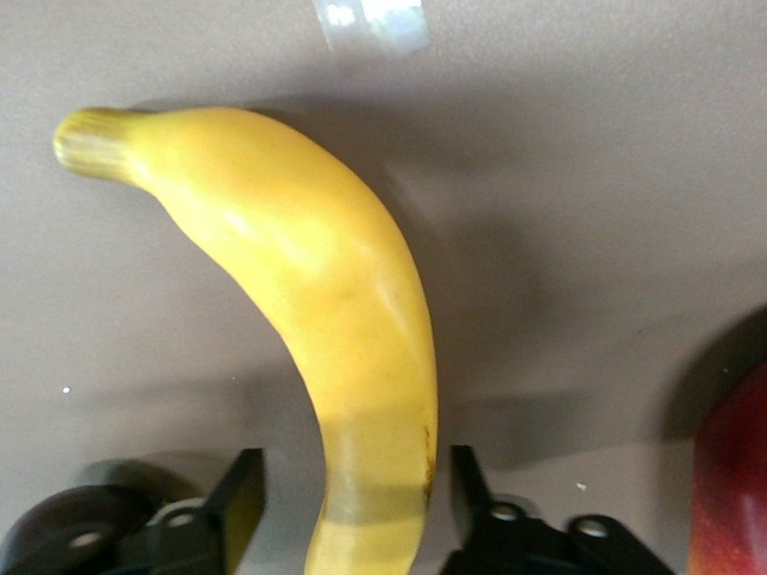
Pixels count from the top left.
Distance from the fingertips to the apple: eleven centimetres.
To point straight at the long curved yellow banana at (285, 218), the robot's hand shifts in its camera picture up.
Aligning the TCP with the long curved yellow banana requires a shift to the left.
